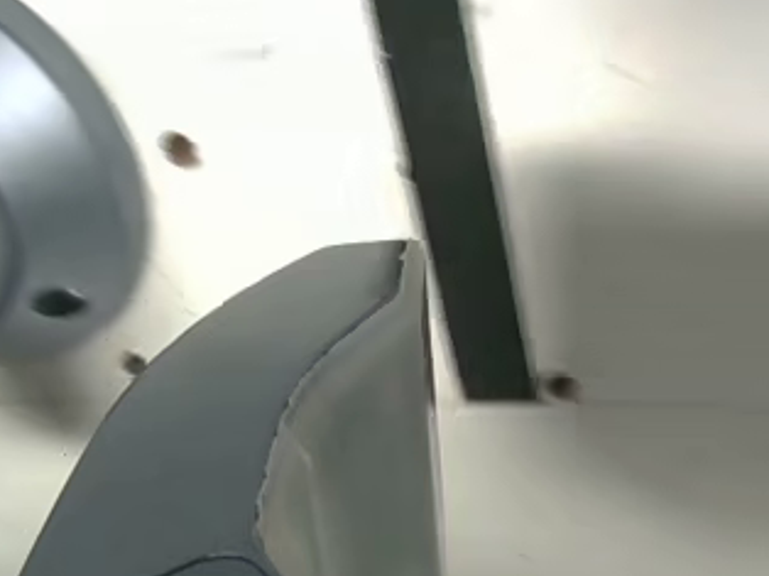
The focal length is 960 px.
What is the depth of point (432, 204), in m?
0.210
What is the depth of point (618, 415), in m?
0.229
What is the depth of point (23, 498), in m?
0.310
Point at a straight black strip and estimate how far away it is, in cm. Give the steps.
Location: (422, 69)
Endpoints: (391, 83), (479, 62)
Apparent size = sqrt((479 - 391)^2 + (83 - 62)^2) = 90 px
Actual size: about 1.9 cm
Distance = focal length * actual size / apparent size = 960 * 1.9 / 90 = 20.3 cm
